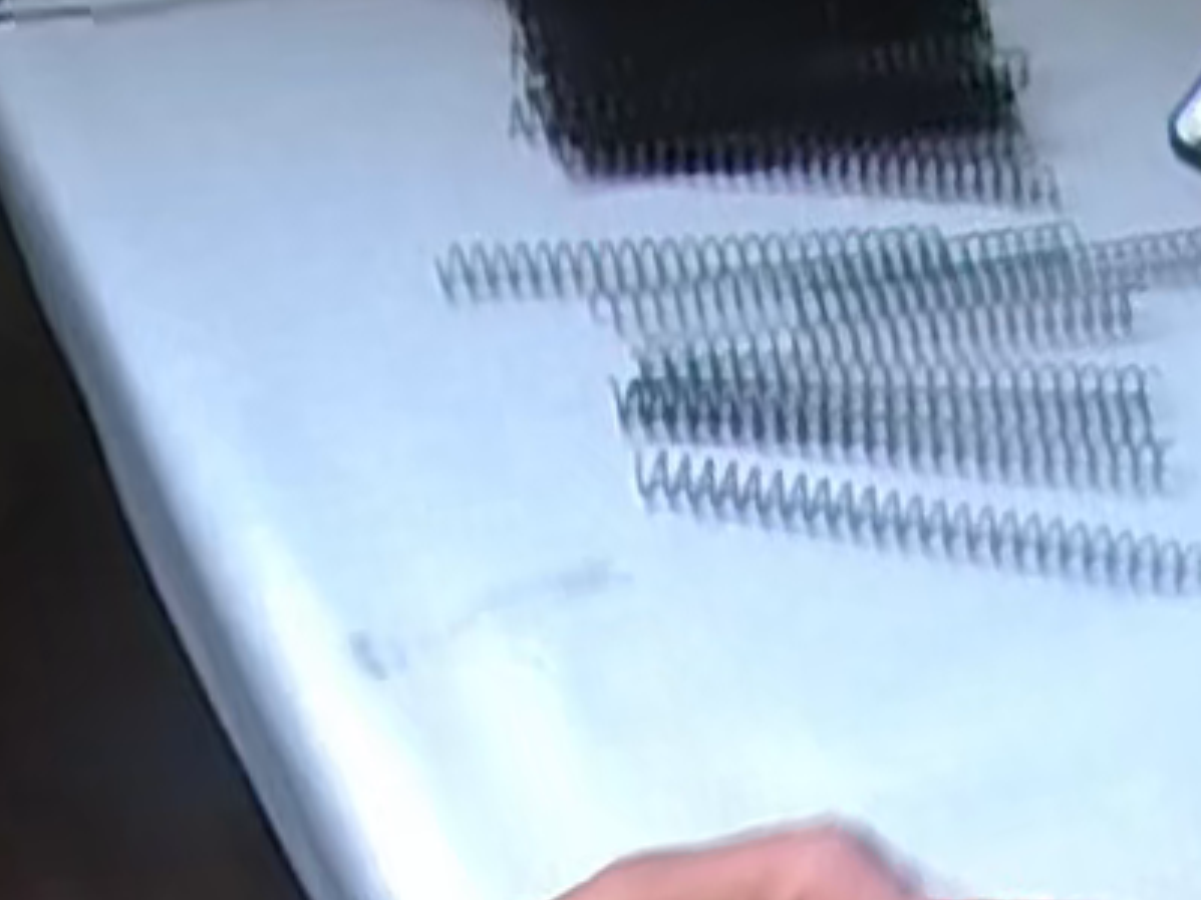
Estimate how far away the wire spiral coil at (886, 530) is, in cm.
52.5
